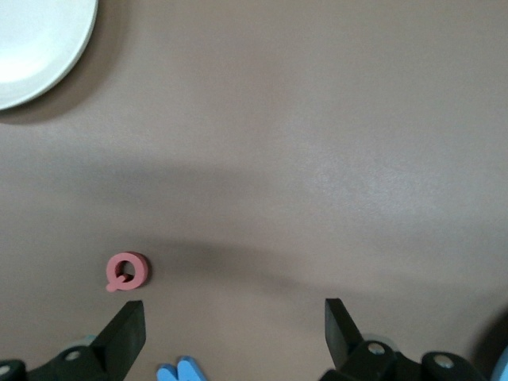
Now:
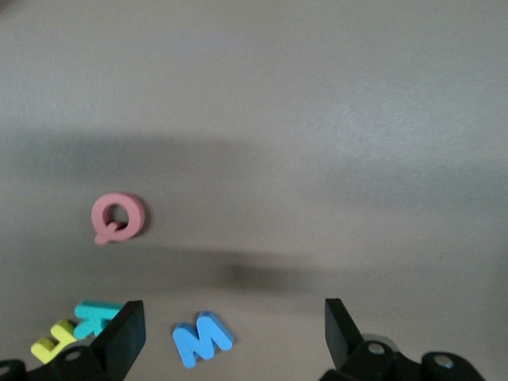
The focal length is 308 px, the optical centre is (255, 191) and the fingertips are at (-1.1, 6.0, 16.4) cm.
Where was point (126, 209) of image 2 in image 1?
[133, 265]
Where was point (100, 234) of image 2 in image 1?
[111, 284]
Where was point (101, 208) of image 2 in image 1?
[114, 263]
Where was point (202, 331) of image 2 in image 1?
[181, 373]
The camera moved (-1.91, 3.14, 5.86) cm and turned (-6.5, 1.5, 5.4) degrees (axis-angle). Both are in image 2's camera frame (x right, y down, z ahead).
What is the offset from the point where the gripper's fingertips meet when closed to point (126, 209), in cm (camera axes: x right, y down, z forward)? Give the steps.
Same point in image 1: (133, 265)
Lens distortion: small
With the camera's turn undone = (133, 265) rotated by (6.5, -1.5, -5.4) degrees = (132, 241)
Shift in y = 241 − 209 = 32 px
Pixels from centre = 241 − 191 = 50 px
Depth = (focal length × move down − pixels from centre × move ahead) ÷ shift = (308 × 3.14 − 50 × 5.86) ÷ 32 = (967.12 − 293) ÷ 32 = 674.12 ÷ 32 = 21.1 cm
Right of the camera = (x − centre x) × depth ÷ focal length = (126 − 255) × 21.1 ÷ 308 = -8.8 cm
Down from the camera = (y − centre y) × depth ÷ focal length = (209 − 191) × 21.1 ÷ 308 = 1.2 cm
From the fingertips = (right, down, depth) − fingertips = (-8.8, 1.2, 21.1) − (-1.1, 6.0, 16.4) = (-7.7, -4.8, 4.7) cm
Between the fingers? no
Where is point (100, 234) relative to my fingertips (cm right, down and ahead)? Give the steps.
Same point in image 1: (111, 284)
Lens distortion: small
With the camera's turn undone = (111, 284) rotated by (6.5, -1.5, -5.4) degrees = (113, 261)
Shift in y = 261 − 234 = 27 px
Pixels from centre = 261 − 191 = 70 px
Depth = (focal length × move down − pixels from centre × move ahead) ÷ shift = (308 × 3.14 − 70 × 5.86) ÷ 27 = (967.12 − 410.2) ÷ 27 = 556.92 ÷ 27 = 20.6 cm
Right of the camera = (x − centre x) × depth ÷ focal length = (100 − 255) × 20.6 ÷ 308 = -10.4 cm
Down from the camera = (y − centre y) × depth ÷ focal length = (234 − 191) × 20.6 ÷ 308 = 2.9 cm
From the fingertips = (right, down, depth) − fingertips = (-10.4, 2.9, 20.6) − (-1.1, 6.0, 16.4) = (-9.3, -3.1, 4.2) cm
Between the fingers? no
